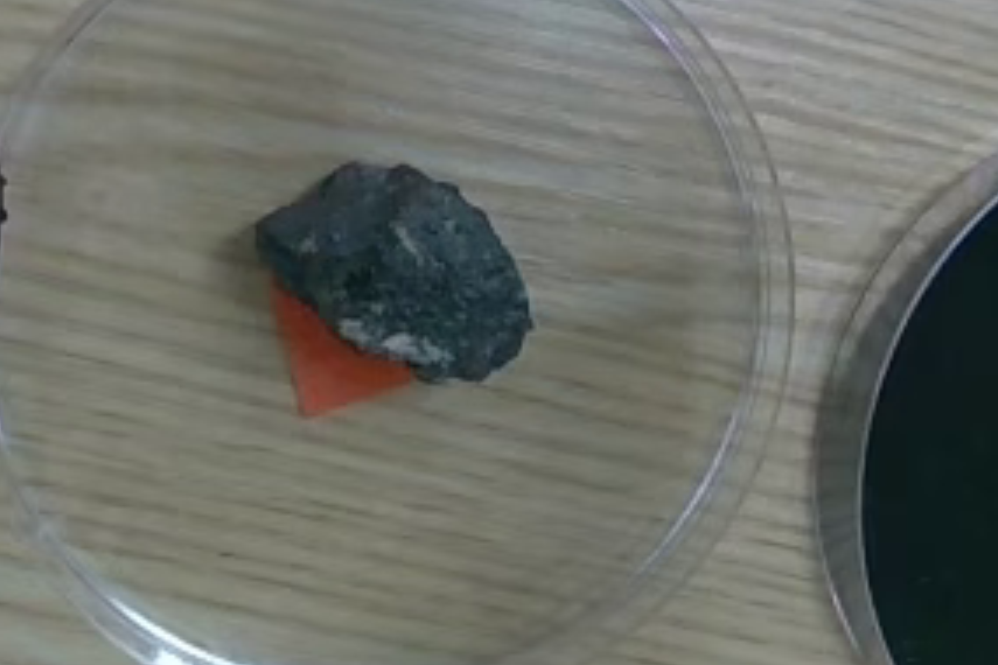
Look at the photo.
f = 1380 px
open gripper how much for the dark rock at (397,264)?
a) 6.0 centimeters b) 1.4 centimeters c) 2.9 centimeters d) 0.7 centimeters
c
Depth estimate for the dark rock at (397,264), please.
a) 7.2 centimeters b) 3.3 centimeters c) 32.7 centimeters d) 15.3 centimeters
d
